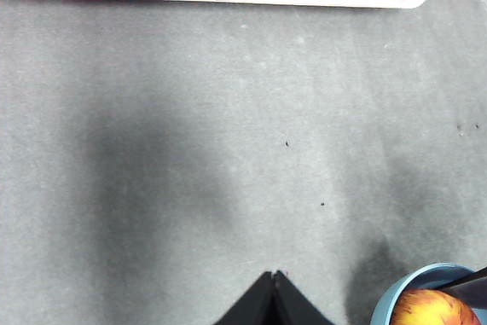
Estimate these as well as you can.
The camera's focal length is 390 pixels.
1. To slide the apple away from the centre of the photo, which side of it should I push, left or right?
Left.
2. If the gripper needs to retreat from the apple, does it go right or left from the camera's viewpoint?
Left.
